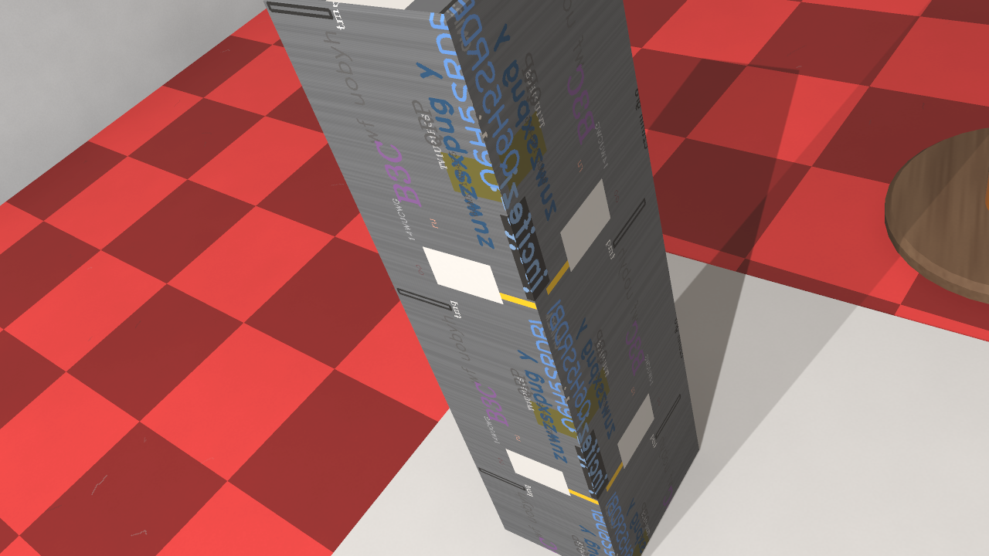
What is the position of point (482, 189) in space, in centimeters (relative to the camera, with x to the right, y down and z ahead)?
(-0.2, -1.5, 16.3)

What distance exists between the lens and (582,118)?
17.7cm

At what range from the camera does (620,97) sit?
0.19 m

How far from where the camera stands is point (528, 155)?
0.541 ft

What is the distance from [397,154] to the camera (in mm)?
170

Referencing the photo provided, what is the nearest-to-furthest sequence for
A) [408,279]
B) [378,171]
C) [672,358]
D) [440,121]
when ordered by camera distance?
[440,121] → [378,171] → [408,279] → [672,358]

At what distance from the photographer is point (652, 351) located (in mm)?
232

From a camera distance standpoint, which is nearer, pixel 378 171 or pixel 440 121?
pixel 440 121

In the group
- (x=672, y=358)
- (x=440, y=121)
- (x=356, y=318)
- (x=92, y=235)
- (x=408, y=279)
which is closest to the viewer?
(x=440, y=121)

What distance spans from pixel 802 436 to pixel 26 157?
1.361 ft

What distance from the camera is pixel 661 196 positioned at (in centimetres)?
36.6

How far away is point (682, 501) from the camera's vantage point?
269 millimetres

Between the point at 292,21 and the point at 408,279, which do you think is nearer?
the point at 292,21

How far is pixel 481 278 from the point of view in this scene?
0.18 meters

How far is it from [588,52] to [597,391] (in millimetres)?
78

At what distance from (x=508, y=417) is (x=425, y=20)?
10.9 centimetres

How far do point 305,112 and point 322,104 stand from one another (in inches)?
12.56

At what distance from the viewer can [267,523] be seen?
301 millimetres

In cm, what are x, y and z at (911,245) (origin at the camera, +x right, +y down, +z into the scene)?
(13.6, -1.1, 30.7)

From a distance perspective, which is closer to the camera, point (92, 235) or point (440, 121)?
point (440, 121)

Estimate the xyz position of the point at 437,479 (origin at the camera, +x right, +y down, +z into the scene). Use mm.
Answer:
(-18, 64, 296)

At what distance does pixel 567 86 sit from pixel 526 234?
0.03 m

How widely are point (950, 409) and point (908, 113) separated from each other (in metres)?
0.14
